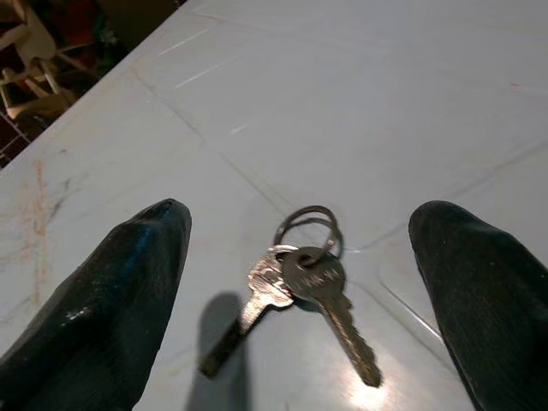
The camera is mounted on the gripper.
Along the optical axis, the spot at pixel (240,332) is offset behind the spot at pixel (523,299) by 5.8 cm.
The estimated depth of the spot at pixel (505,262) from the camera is 6.7 cm.
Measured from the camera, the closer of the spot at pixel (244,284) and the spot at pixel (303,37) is the spot at pixel (244,284).
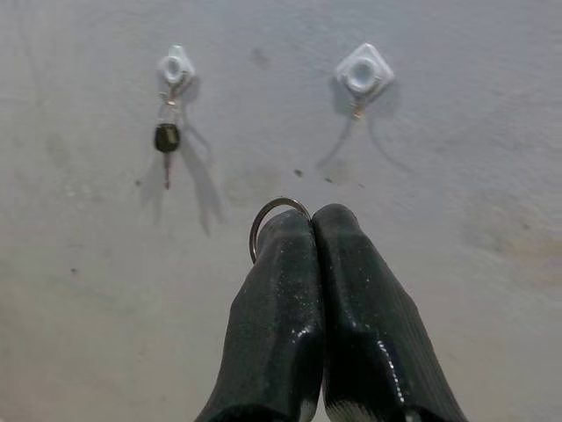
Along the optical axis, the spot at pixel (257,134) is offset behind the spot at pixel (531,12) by 13.3 cm.
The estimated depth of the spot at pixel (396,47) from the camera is 32.7 cm.
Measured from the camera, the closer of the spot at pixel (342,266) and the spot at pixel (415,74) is the spot at pixel (342,266).
